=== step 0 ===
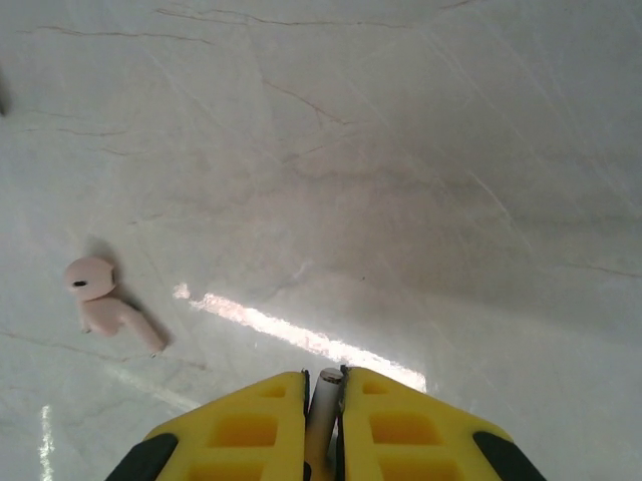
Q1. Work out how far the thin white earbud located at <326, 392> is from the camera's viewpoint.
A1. Roughly 8.4 centimeters.

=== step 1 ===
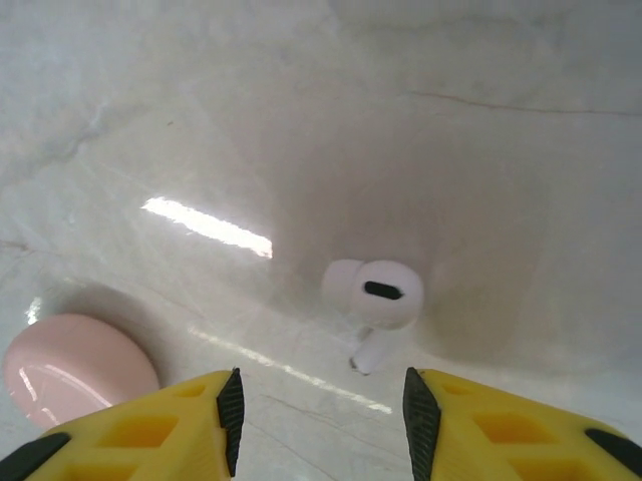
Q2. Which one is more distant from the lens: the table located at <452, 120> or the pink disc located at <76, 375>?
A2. The pink disc.

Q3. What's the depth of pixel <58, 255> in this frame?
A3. Roughly 12.0 centimeters.

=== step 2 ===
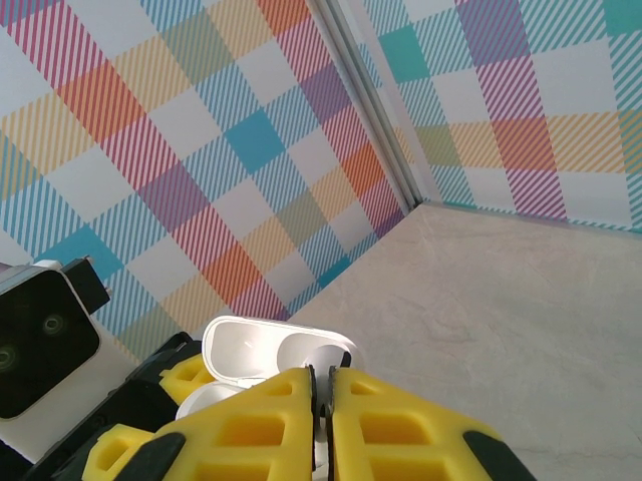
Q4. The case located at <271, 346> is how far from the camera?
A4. Roughly 12.2 centimeters.

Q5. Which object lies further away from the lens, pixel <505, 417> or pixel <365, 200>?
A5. Pixel <365, 200>.

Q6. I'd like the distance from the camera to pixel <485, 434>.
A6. Roughly 6.2 centimeters.

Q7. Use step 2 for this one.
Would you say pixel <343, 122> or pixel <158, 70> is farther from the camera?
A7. Pixel <343, 122>.

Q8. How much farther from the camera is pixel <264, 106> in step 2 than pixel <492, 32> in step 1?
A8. 63.9 centimeters.

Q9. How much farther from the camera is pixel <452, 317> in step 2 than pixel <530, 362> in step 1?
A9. 46.2 centimeters.

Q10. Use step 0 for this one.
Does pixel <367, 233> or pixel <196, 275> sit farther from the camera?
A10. Pixel <196, 275>.

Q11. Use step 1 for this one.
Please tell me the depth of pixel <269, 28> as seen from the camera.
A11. Roughly 7.6 centimeters.

